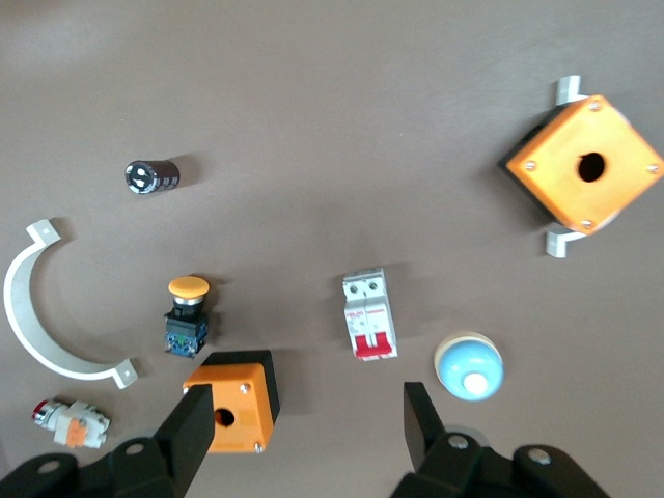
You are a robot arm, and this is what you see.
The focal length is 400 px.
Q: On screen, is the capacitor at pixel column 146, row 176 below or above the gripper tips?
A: In the camera image, the capacitor at pixel column 146, row 176 is above the gripper tips.
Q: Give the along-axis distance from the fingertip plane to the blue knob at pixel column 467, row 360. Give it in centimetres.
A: Still 20 centimetres.
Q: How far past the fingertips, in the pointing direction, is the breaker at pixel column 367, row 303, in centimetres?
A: Roughly 18 centimetres ahead of the tips.
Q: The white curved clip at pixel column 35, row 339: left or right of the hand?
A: Left.
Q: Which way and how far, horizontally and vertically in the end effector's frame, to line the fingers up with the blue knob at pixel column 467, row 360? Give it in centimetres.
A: Shift 14 centimetres right and 7 centimetres down.
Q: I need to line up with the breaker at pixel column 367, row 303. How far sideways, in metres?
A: About 0.04 metres right.
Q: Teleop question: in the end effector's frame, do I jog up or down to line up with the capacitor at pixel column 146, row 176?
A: It's up.
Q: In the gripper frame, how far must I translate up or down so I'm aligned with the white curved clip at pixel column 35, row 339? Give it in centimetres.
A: Shift 8 centimetres down.
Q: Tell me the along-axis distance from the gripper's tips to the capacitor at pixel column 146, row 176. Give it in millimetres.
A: 208 millimetres or so.
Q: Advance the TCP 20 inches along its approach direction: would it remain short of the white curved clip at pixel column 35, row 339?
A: no
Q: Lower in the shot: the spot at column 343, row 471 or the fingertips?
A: The spot at column 343, row 471 is lower in the shot.
